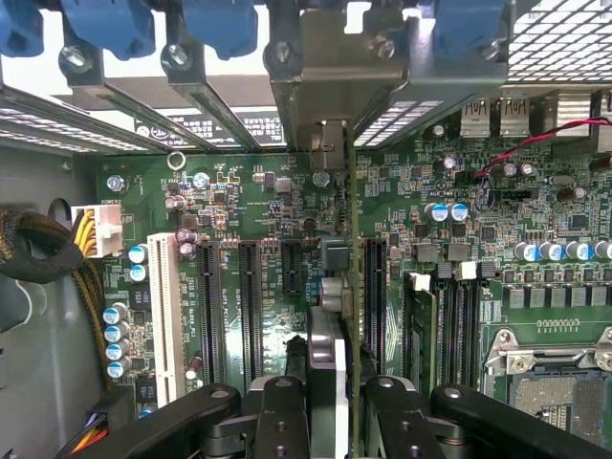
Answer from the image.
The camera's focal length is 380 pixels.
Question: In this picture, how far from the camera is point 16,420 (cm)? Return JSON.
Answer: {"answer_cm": 14.0}

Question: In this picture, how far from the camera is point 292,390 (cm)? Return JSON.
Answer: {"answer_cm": 10.1}

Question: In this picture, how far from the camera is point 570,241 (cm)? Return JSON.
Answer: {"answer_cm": 18.8}

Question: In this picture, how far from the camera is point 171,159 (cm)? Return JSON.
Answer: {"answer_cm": 18.1}

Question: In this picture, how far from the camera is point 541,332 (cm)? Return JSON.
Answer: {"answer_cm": 19.1}

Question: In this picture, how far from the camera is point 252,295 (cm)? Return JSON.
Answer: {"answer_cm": 18.7}

